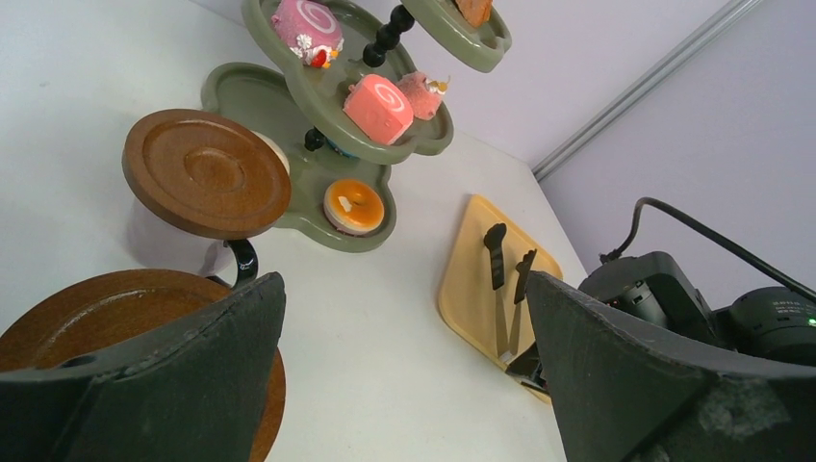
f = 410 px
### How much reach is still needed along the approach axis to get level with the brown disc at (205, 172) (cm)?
13.2 cm

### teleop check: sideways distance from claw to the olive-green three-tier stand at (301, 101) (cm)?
left: 8.7 cm

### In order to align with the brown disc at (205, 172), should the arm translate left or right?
left

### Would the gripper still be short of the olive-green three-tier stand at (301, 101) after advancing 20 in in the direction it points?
no

